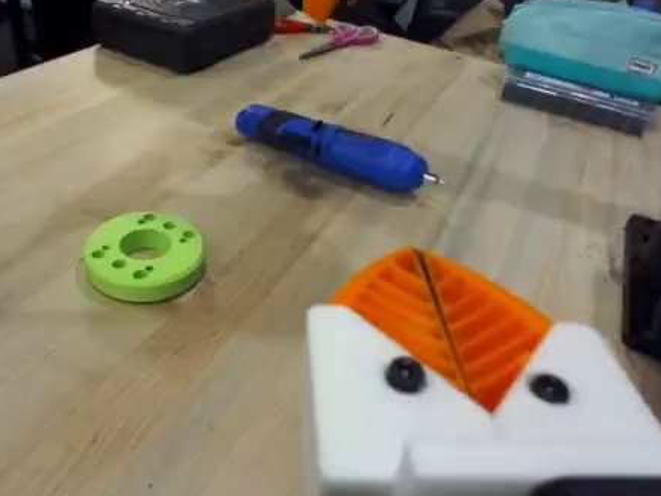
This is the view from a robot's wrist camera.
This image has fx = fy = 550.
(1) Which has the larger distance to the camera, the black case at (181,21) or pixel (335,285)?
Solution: Farther: the black case at (181,21)
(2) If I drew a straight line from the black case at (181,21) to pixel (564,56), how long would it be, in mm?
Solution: Straight line: 513 mm.
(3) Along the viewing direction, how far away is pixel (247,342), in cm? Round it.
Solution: Its depth is about 37 cm.
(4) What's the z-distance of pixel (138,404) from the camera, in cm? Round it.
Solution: Roughly 32 cm from the viewpoint.
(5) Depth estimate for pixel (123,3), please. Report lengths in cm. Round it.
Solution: Depth: 72 cm.
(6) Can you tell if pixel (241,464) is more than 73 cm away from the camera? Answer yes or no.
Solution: no
